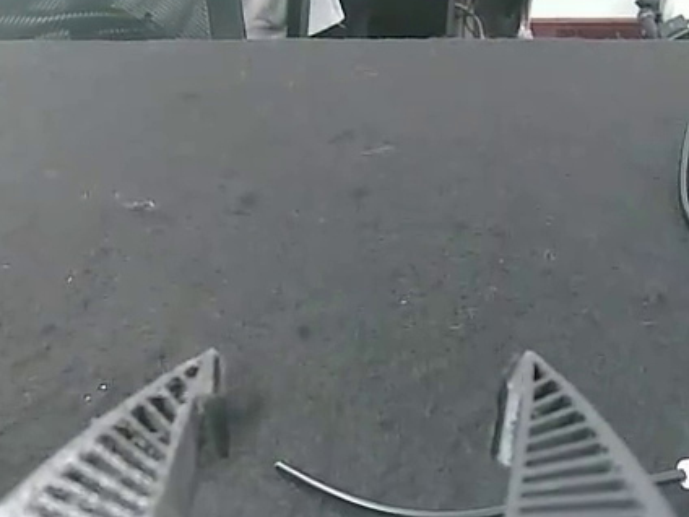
Report the depth value at the spot at (478, 503).
The depth is 230 mm.
Report the depth value at the spot at (186, 176).
The depth is 339 mm.
Report the depth value at the spot at (402, 112).
The depth is 359 mm.
Report the depth value at the spot at (405, 296).
The depth is 284 mm.
Report the depth value at the spot at (70, 109).
The depth is 381 mm.
Report the depth value at the spot at (416, 166).
The depth is 332 mm.
